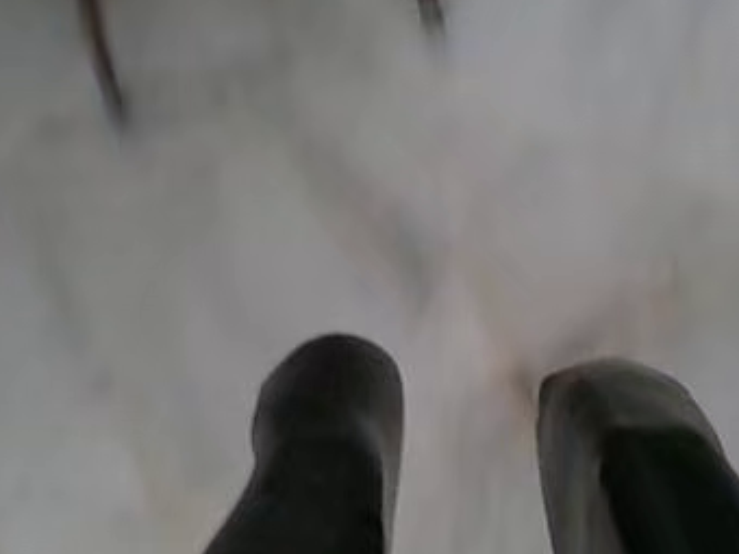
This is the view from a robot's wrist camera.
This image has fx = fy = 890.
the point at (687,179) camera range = 79 cm
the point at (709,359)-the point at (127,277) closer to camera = the point at (709,359)
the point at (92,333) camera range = 95 cm
